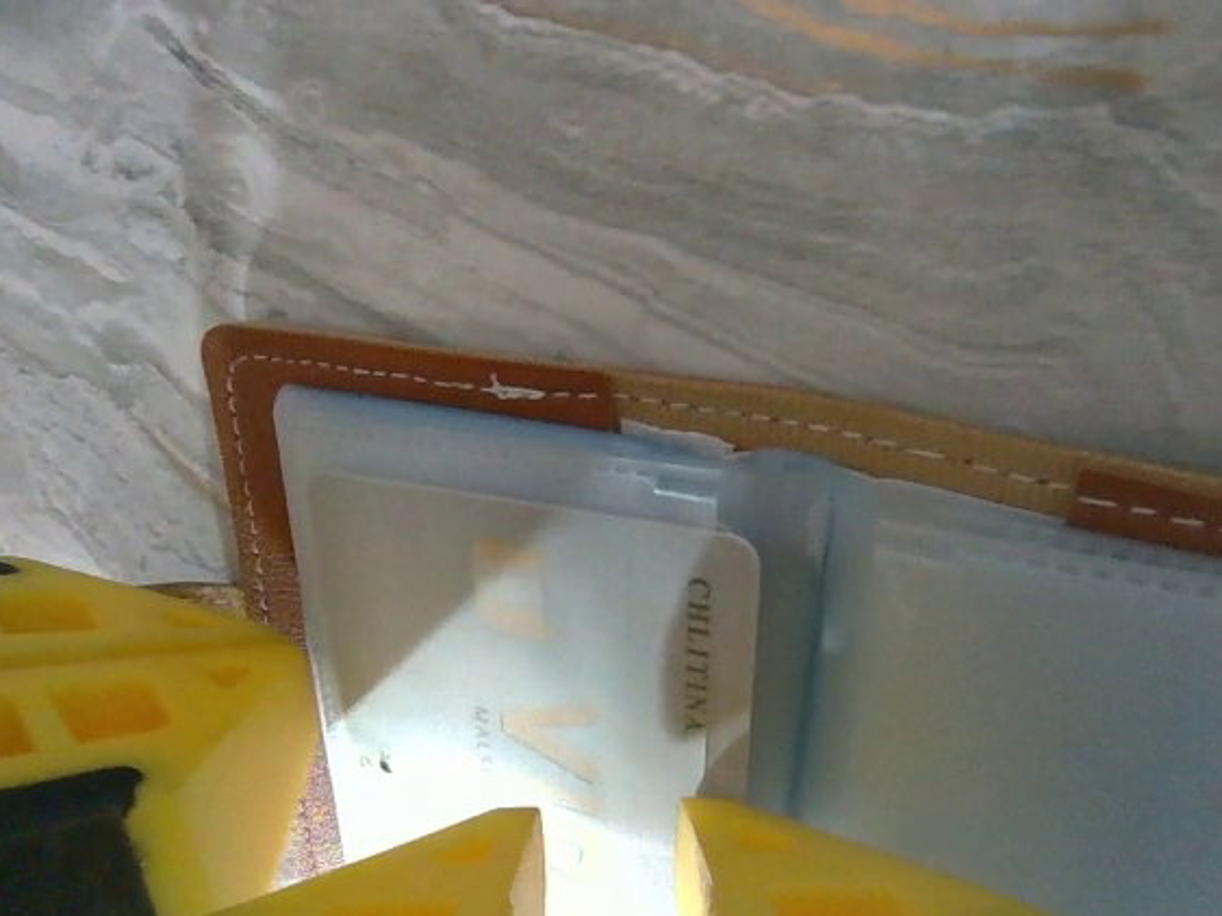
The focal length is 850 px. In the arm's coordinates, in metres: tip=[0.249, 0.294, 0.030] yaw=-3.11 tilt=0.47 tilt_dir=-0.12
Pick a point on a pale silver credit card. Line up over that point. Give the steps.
Pale silver credit card: pixel (517, 652)
Going straight down, the gripper lands at: (636, 809)
Gap right in the picture ≈ -0.014 m
Gap up in the picture ≈ 0.018 m
Picture right, in the arm's axes = (cos(yaw), sin(yaw)) = (cos(-3.11), sin(-3.11)) = (-1.000, -0.032)
Picture up, in the arm's axes = (-sin(yaw), cos(yaw)) = (0.032, -1.000)
Move = gap right × picture right + gap up × picture up = -0.014 × (-1.000, -0.032) + 0.018 × (0.032, -1.000) = (0.015, -0.018) m
Goal = tip + move = (0.249, 0.294) + (0.015, -0.018) = (0.264, 0.276) m
Length of the move = √(0.015² + (-0.018)²) = 0.023 m
Lined up before moving (within 0.02 m)? 0.023 ≥ 0.02, so no
